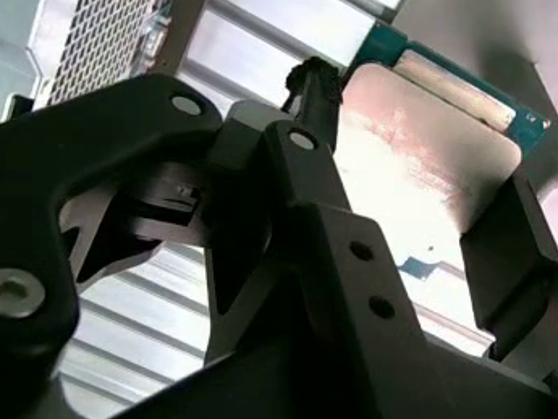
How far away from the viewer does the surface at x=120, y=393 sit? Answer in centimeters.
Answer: 51.9 centimeters.
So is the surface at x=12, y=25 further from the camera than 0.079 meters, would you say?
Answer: yes
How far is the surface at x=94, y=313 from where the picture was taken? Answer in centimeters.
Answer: It's roughly 47.7 centimeters from the lens.
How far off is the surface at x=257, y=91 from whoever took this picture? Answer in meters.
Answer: 0.363 meters or so.
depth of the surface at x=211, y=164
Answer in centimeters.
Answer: It's about 10.8 centimeters away.
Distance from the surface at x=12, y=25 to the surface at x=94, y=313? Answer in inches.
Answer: Roughly 12.8 inches in a straight line.
